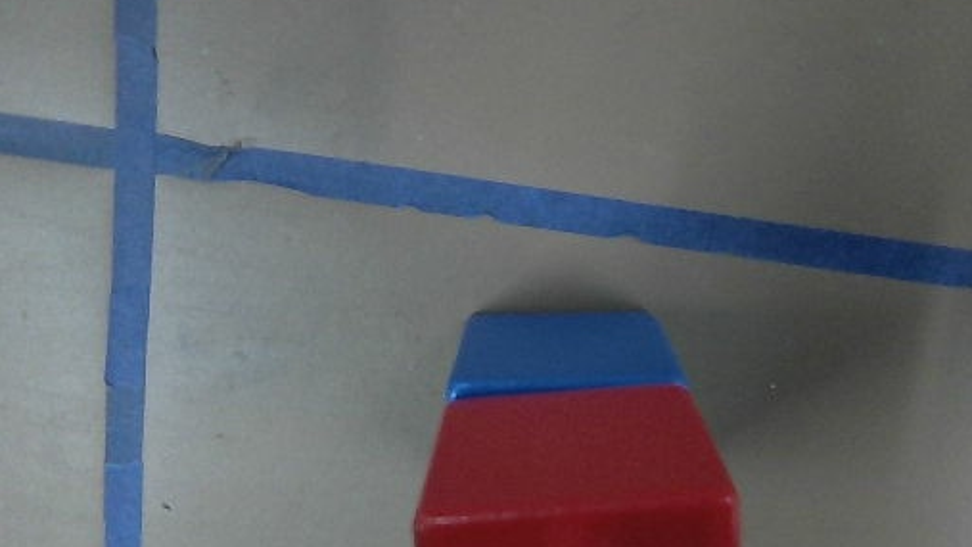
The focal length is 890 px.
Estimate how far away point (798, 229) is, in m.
0.219
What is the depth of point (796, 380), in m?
0.229
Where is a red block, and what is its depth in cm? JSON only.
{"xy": [579, 515], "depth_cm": 13.8}
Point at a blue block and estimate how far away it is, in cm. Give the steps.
Position in the image: (514, 352)
Opposite edges: (456, 357), (667, 345)
Size in pixels = sqrt((667 - 456)^2 + (357 - 345)^2) = 211 px
Real size ≈ 4.7 cm
Depth = focal length * real size / size in pixels = 890 * 4.7 / 211 = 19.8 cm
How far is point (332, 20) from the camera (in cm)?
20.7
